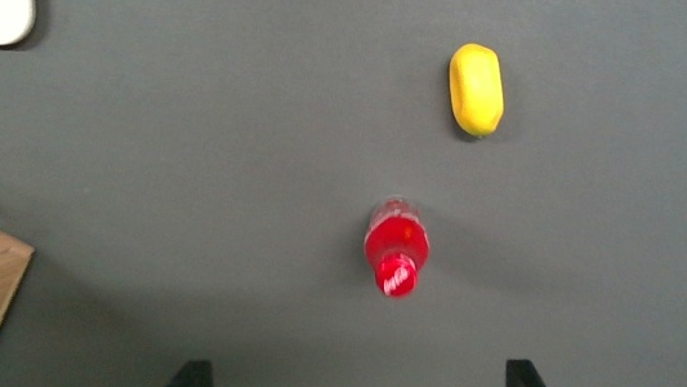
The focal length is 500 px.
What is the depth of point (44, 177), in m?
0.499
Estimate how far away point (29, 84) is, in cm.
48.4
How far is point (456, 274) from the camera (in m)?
0.513
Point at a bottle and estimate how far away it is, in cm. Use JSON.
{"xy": [397, 247], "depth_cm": 34.8}
